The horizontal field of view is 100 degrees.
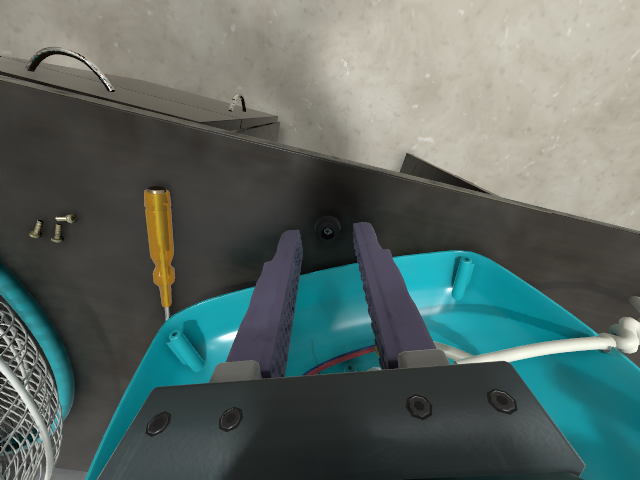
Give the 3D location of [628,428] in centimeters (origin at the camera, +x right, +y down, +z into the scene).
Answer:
(14.4, 8.8, 12.5)

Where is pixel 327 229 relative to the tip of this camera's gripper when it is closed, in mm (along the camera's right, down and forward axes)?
(0, -6, 9)

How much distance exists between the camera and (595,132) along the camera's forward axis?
0.85m

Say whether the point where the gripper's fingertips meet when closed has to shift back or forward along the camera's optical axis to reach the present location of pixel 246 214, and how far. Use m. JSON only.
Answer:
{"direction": "forward", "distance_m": 0.022}

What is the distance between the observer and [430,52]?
768 millimetres

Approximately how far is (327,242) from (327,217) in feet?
0.05

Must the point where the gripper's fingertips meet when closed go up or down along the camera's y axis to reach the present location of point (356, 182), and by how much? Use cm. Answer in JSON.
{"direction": "up", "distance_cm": 3.7}

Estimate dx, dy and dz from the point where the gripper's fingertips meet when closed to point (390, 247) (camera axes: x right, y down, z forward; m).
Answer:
(0.048, 0.007, 0.032)

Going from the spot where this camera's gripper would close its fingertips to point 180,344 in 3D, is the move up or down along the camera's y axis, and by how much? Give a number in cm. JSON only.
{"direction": "down", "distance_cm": 6.6}

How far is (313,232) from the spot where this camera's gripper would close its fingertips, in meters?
0.03

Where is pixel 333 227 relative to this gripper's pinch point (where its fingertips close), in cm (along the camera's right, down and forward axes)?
(0.4, -0.7, 0.2)

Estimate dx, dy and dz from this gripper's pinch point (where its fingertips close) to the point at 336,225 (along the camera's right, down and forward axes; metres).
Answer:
(0.006, -0.008, 0.003)

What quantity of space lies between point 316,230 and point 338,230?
1.4 centimetres

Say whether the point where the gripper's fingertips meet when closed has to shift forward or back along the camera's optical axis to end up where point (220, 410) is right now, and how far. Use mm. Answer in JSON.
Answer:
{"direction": "back", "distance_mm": 113}

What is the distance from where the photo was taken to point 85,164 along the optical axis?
0.581 feet

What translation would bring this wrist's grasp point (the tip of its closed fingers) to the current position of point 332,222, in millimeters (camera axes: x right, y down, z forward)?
(3, -10, 2)

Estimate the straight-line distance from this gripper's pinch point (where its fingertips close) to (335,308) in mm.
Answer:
70

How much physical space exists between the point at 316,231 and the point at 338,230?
1.4cm

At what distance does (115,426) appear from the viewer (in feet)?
0.42

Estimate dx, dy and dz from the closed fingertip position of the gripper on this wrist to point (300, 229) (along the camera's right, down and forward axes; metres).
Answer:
(-0.019, -0.007, 0.027)
